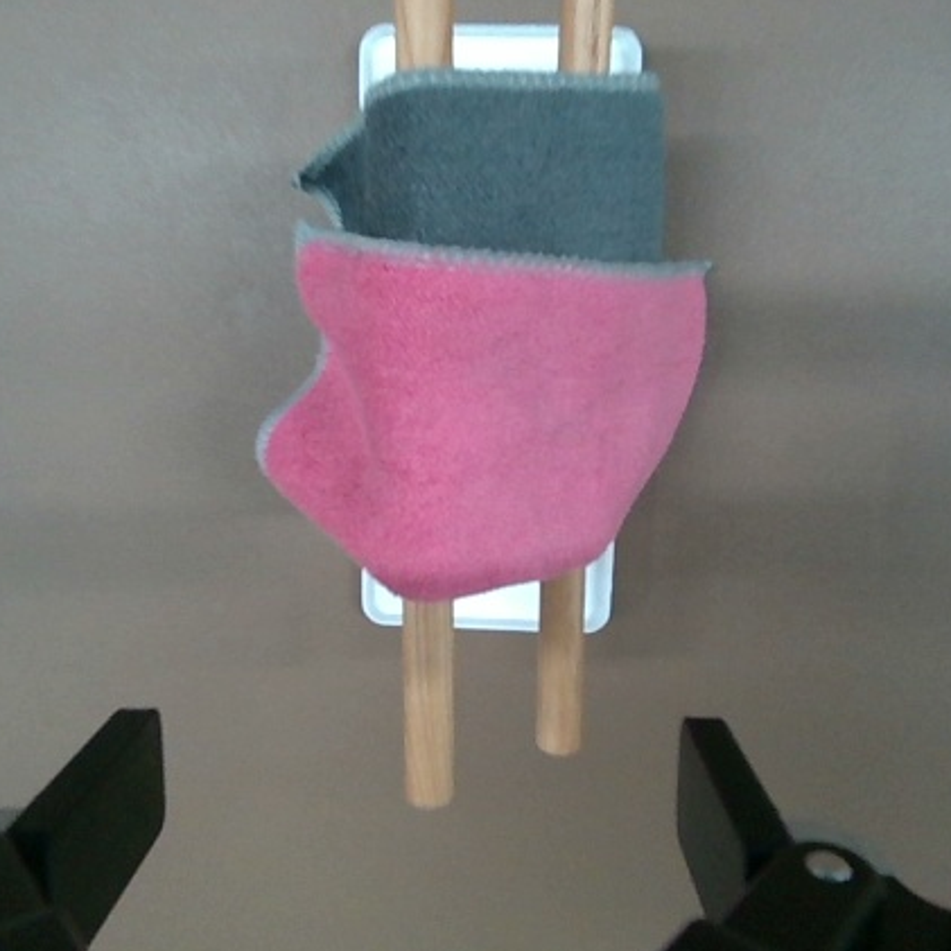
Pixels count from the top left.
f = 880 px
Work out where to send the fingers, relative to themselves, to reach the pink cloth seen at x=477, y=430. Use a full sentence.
I can touch the pink cloth seen at x=477, y=430 with my fingertips by moving 10 mm to the right, 57 mm up and 73 mm forward.
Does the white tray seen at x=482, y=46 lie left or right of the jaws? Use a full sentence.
To line up with the white tray seen at x=482, y=46, the gripper must shift right.
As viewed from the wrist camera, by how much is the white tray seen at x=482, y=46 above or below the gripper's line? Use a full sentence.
According to the wrist camera, the white tray seen at x=482, y=46 sits relative to the claw's center line at 194 mm up.
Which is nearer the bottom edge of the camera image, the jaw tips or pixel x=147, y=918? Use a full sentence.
Pixel x=147, y=918 is closer to the bottom edge than the jaw tips.
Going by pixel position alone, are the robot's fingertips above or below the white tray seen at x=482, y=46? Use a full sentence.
The robot's fingertips appear below the white tray seen at x=482, y=46 in the picture.
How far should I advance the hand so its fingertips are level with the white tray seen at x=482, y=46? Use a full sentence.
The white tray seen at x=482, y=46 lies ahead of the gripper tips, along the gripper axis, by 185 mm.
